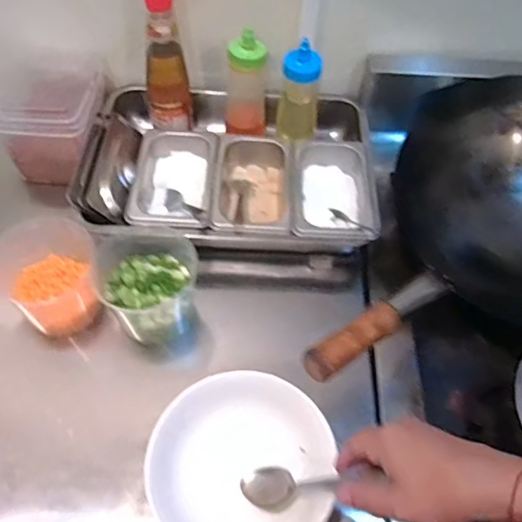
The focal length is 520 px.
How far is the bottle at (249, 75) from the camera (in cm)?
73.7
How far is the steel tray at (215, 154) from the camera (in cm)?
75.2
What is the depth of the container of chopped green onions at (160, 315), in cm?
62.7
